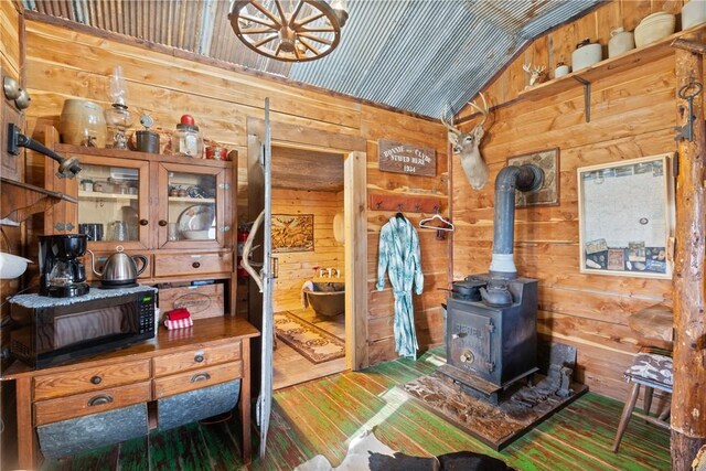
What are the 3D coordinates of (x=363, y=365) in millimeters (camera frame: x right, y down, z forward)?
(101, 1249, 3068)

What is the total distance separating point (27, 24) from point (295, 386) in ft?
9.83

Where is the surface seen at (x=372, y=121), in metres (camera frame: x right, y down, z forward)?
(0.19, -1.11, 3.11)

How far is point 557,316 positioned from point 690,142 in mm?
1645

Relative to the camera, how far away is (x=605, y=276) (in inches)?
98.3

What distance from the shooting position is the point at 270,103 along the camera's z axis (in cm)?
259

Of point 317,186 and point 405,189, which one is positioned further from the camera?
point 317,186

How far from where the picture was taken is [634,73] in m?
2.33

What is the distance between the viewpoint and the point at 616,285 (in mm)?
2436

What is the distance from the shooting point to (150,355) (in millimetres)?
1562

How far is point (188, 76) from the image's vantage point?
7.39 feet

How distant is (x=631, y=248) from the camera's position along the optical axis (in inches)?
91.8

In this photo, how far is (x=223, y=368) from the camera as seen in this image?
1761 millimetres

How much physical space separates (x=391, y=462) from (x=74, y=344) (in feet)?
5.72

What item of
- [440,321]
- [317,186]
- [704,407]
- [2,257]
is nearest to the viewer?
[2,257]

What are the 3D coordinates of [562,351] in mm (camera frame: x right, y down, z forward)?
(1785, 989, 2730)

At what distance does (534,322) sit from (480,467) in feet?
4.09

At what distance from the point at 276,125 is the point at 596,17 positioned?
2.63 meters

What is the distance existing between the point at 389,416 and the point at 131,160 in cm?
236

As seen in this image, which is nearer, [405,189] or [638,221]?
[638,221]

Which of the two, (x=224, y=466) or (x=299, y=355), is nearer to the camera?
(x=224, y=466)

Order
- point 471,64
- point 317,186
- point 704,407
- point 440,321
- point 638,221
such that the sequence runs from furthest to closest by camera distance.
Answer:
point 317,186 > point 440,321 > point 471,64 > point 638,221 > point 704,407

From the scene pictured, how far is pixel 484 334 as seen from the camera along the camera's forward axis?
7.86 feet
